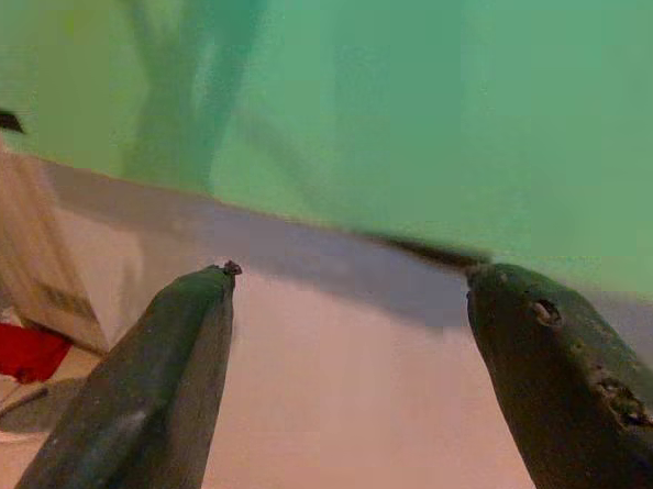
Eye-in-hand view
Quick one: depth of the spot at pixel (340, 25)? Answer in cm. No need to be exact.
Roughly 21 cm

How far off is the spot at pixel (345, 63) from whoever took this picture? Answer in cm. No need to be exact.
Roughly 22 cm

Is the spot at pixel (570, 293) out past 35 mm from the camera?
Yes

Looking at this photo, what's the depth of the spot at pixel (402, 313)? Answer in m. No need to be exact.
Roughly 0.32 m

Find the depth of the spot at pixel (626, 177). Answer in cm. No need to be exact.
Roughly 20 cm

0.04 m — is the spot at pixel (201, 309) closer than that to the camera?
No

